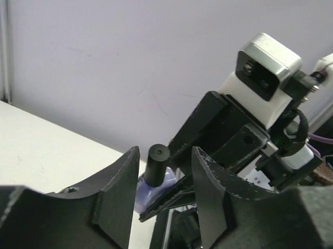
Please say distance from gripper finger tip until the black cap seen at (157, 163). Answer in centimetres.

Approximately 1.7 cm.

